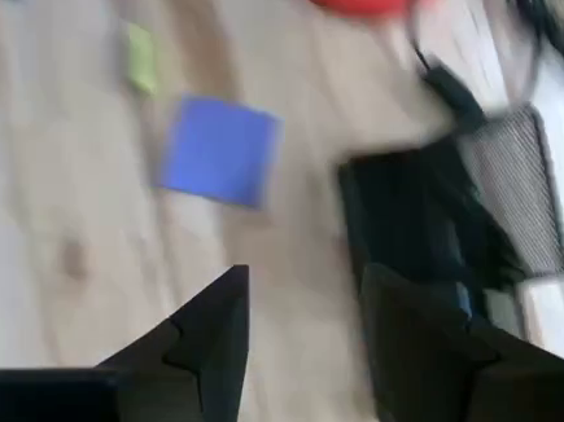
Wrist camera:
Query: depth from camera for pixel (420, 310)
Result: 78 millimeters
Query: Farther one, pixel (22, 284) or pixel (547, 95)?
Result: Pixel (547, 95)
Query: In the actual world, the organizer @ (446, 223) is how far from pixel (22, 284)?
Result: 319 millimeters
